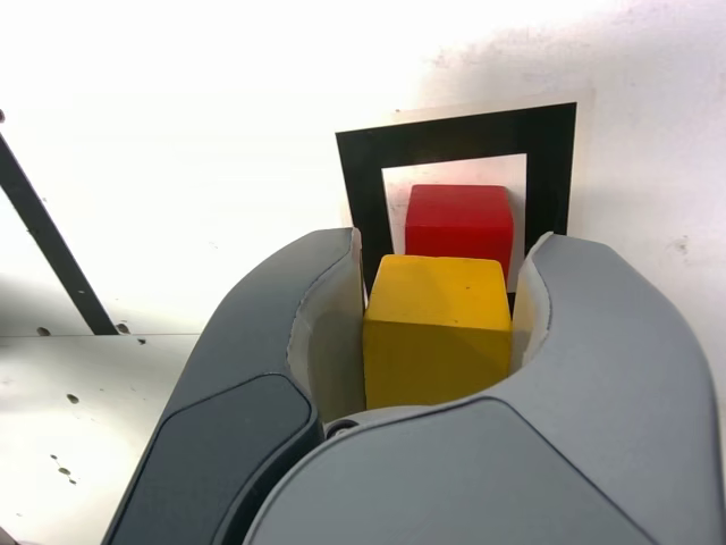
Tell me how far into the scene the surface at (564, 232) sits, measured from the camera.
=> ~7.8 in.
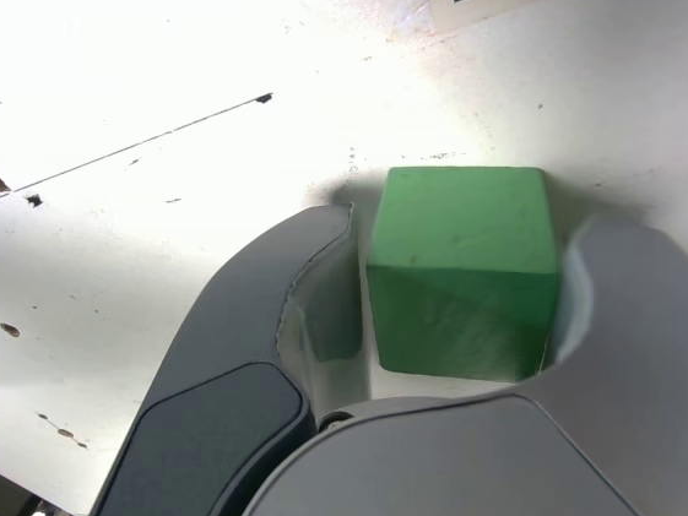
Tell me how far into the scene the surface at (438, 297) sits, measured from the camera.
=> ~4.0 in.
